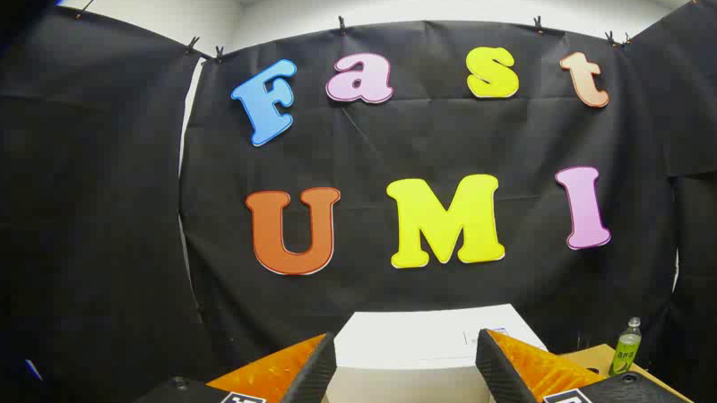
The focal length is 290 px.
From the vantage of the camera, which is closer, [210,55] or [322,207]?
[322,207]

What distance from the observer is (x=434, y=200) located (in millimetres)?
786

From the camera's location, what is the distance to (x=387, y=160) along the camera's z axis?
819 mm

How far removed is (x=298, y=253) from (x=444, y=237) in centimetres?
42.3

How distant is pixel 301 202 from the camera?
84.1 cm

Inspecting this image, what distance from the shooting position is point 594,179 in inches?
25.90

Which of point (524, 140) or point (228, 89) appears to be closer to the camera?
point (524, 140)

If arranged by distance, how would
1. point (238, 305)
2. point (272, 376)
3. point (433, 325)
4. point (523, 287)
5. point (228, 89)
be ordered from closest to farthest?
point (272, 376) → point (433, 325) → point (523, 287) → point (238, 305) → point (228, 89)

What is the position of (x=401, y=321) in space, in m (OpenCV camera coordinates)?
(0.081, 0.286, 0.545)

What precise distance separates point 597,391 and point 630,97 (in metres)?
1.17

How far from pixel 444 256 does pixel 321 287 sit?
0.37 meters

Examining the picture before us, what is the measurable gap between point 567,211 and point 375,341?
0.68 m

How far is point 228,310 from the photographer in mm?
817

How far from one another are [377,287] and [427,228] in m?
0.24

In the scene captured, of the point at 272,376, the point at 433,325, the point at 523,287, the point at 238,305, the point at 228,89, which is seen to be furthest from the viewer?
the point at 228,89

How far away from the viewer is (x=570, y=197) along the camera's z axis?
68.1 cm

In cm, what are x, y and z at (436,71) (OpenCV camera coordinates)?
(23.2, -48.6, 81.8)

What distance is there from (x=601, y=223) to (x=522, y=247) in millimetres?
284

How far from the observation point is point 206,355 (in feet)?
2.48

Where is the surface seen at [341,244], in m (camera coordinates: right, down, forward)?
(-0.049, 0.137, 0.810)

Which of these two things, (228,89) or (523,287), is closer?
(523,287)

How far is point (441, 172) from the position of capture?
79.0 cm

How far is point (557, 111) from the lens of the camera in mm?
724
